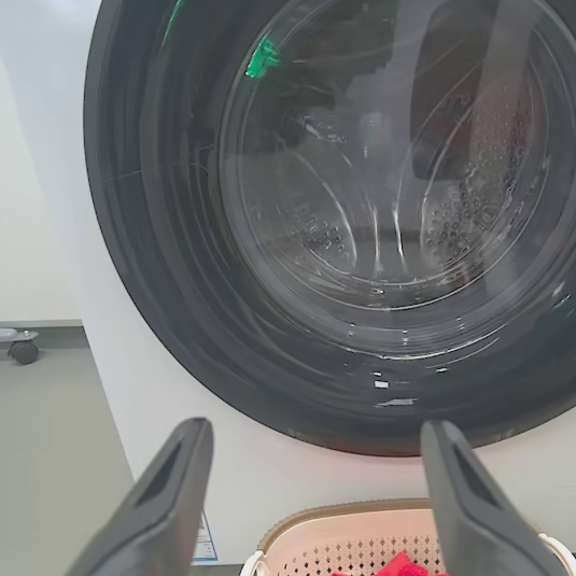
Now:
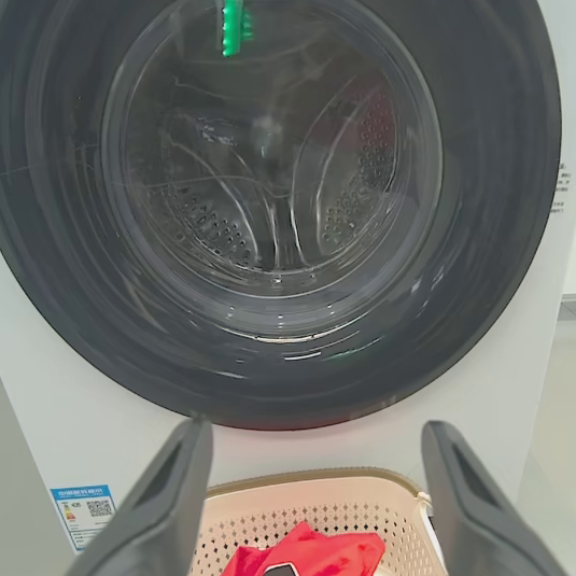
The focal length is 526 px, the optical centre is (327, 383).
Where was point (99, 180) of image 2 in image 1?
[211, 181]
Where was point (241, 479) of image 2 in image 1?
[339, 504]
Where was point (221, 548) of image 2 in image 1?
[313, 573]
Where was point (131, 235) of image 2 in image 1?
[240, 240]
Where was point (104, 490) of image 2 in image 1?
hidden
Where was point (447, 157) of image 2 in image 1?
out of view
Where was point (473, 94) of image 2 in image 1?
out of view
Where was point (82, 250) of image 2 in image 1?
[190, 255]
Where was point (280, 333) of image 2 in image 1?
[393, 348]
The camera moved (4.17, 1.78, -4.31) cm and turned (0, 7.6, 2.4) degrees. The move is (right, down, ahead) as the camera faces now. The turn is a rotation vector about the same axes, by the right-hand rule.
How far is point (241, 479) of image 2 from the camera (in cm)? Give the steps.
Same point in image 1: (339, 504)
Lens distortion: small
Without the rotation = (339, 504) rotated by (0, -7.6, -2.4) degrees = (274, 505)
Disparity in x = 274 - 241 = 33 px
Pixels from centre = 274 - 327 = -53 px
Depth = (focal length * move right - pixels from centre * move ahead) / disparity = (526 * 4.17 - (-53) * (-4.31)) / 33 = (2193.42 - 228.43) / 33 = 1964.99 / 33 = 59.5 cm
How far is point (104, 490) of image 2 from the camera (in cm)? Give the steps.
Same point in image 1: hidden, so can't triangulate
Estimated depth ~ 65.2 cm
